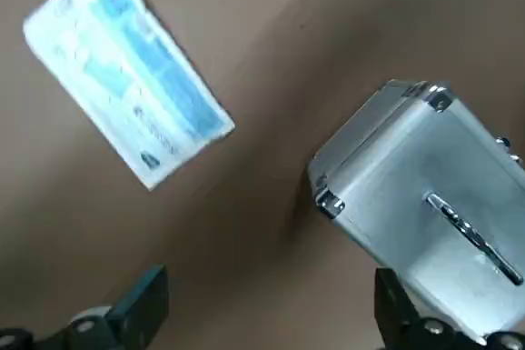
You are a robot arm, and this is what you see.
### For this image, determine the depth of the curved chrome handle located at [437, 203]. Measure in cm. Answer in JSON.
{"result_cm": 31.8}

### Would a move to the left bring the gripper in line with the curved chrome handle? Answer in JSON.
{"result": false}

